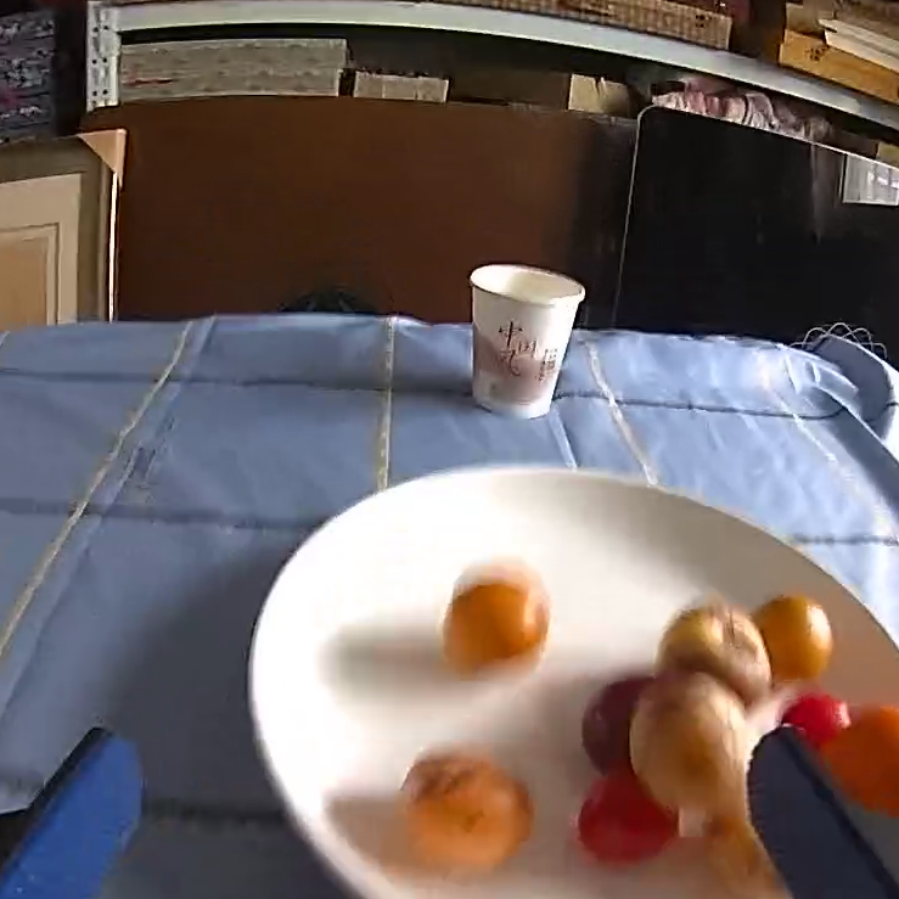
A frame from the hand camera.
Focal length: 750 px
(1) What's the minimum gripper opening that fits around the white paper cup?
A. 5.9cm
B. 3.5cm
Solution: A
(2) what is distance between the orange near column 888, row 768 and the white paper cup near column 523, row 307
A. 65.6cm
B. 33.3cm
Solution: B
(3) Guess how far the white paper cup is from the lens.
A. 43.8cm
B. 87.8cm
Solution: A
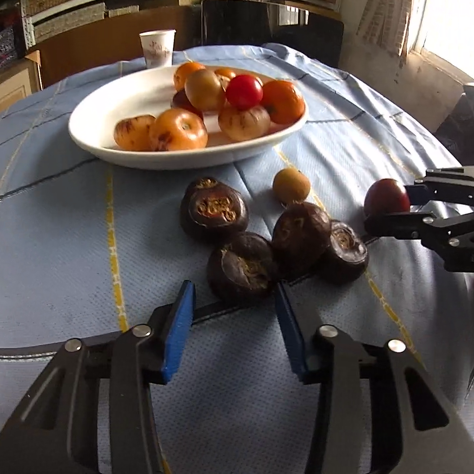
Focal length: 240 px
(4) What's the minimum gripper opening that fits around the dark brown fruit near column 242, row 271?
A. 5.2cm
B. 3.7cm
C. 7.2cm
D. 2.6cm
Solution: B
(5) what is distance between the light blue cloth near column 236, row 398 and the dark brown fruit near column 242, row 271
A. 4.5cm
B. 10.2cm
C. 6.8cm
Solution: C
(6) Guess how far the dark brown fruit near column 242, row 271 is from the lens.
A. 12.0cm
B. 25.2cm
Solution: A
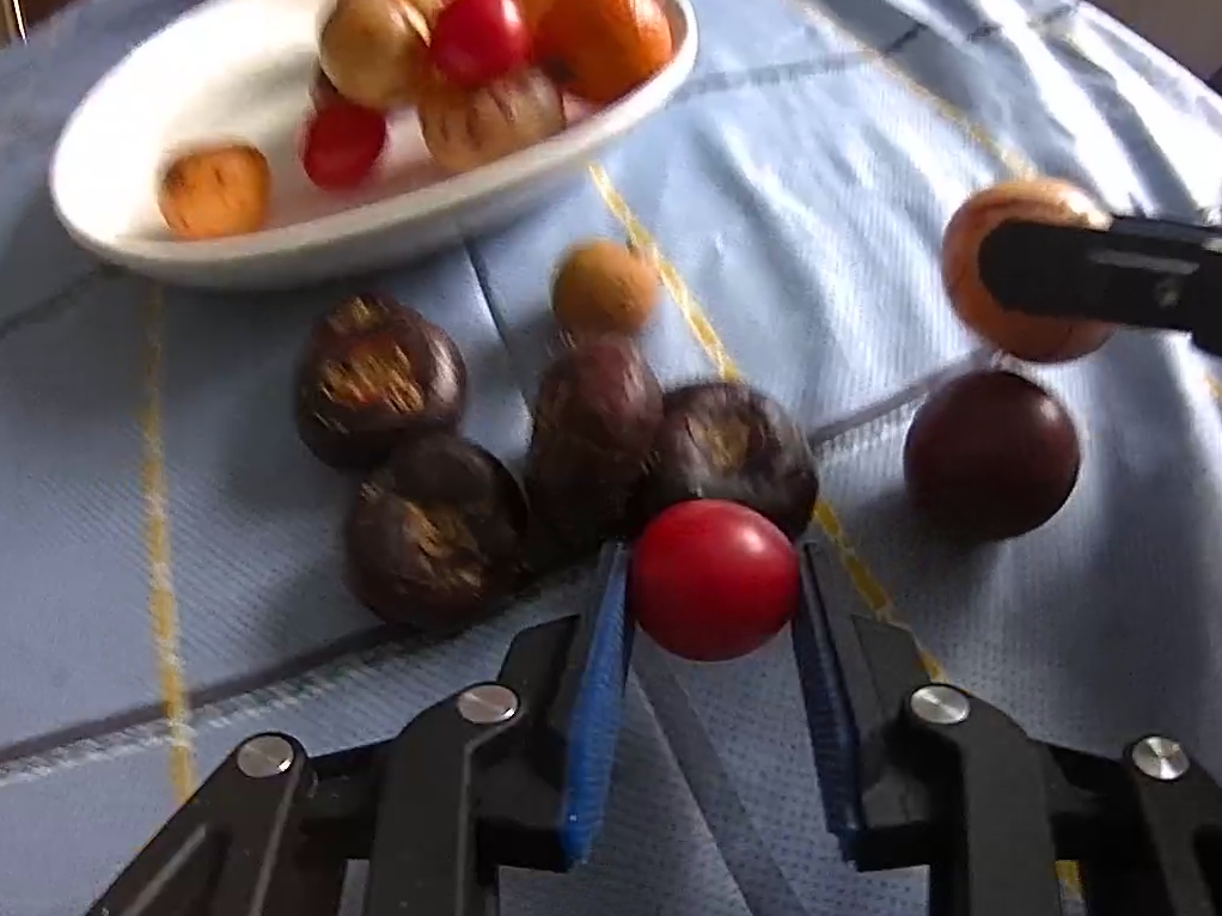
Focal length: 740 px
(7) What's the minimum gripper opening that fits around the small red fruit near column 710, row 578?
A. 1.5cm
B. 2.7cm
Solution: B
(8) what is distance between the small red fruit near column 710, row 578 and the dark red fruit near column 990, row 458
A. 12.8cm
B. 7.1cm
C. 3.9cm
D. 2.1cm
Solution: B
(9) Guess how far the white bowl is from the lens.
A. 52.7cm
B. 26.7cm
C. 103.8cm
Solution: B
